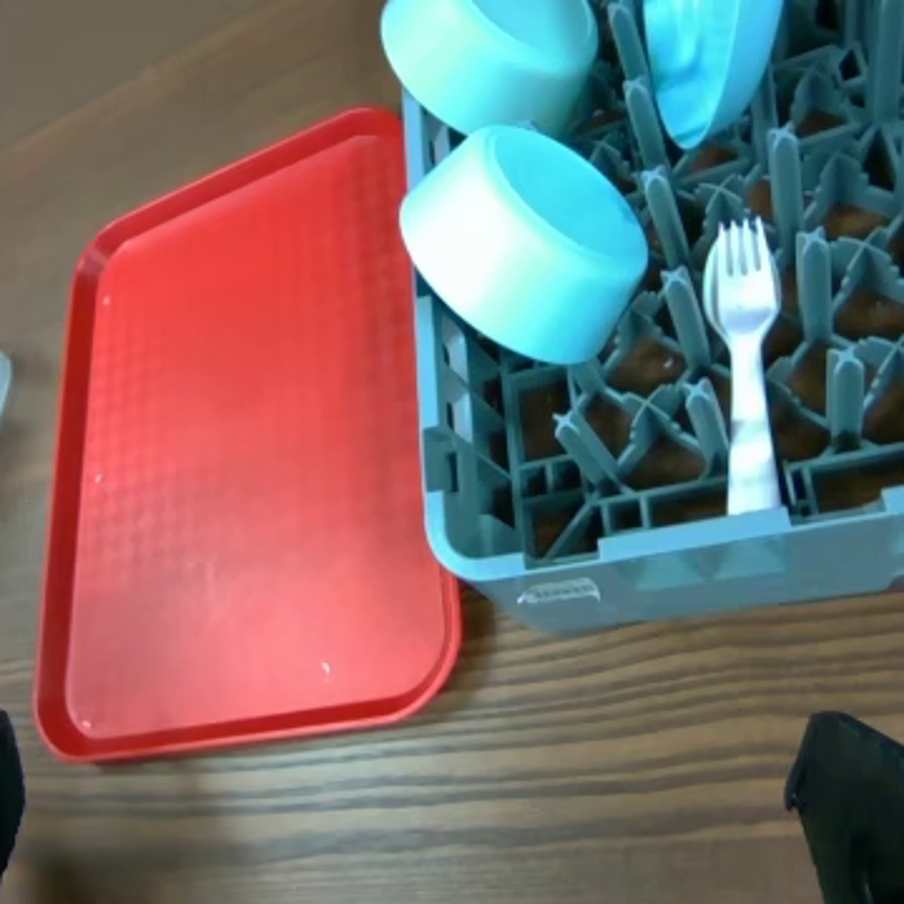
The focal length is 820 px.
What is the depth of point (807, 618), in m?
0.352
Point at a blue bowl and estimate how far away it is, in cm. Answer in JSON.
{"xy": [523, 207], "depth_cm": 33.0}
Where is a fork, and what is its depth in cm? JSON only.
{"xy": [749, 352], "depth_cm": 35.5}
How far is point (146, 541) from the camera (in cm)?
53.4
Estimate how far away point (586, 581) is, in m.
0.319
